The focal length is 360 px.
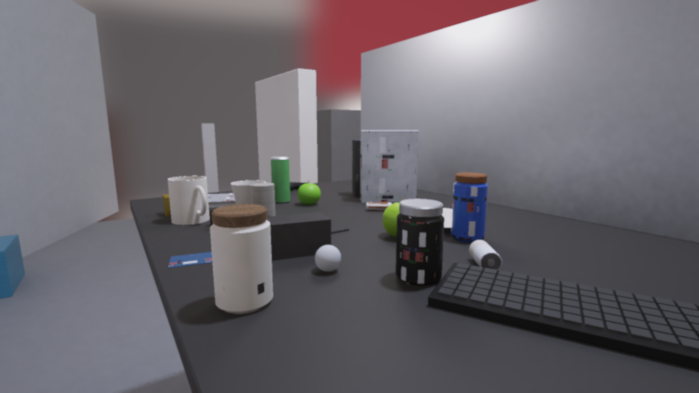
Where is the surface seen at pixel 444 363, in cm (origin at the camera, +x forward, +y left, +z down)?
(33.3, -8.7, 15.4)

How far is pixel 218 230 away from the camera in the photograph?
15.95 inches

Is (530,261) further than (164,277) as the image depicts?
Yes

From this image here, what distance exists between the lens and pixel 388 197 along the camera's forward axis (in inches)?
42.00

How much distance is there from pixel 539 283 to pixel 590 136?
535mm

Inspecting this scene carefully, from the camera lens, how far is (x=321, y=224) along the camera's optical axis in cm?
61.6

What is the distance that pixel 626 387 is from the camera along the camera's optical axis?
0.303 meters

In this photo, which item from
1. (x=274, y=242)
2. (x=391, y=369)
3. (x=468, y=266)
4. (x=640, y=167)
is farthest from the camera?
(x=640, y=167)

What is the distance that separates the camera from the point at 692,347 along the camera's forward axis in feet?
1.084

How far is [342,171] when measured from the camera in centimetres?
295.1

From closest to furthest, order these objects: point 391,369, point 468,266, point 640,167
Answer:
point 391,369, point 468,266, point 640,167

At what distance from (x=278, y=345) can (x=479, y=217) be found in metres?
0.458

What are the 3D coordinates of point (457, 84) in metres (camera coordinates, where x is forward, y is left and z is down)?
(1.119, -0.335, -0.347)

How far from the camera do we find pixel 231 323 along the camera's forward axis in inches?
15.87

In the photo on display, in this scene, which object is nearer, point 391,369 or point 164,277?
point 391,369

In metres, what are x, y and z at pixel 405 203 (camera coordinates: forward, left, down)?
(0.503, -0.078, 0.009)

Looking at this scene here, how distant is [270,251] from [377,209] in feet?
1.783

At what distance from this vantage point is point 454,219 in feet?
2.296

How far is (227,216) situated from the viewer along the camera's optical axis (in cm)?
40.0

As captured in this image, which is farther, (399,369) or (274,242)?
(274,242)

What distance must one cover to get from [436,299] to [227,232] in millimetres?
256

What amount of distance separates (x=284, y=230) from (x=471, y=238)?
13.79 inches

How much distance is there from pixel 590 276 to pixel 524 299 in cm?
17.8
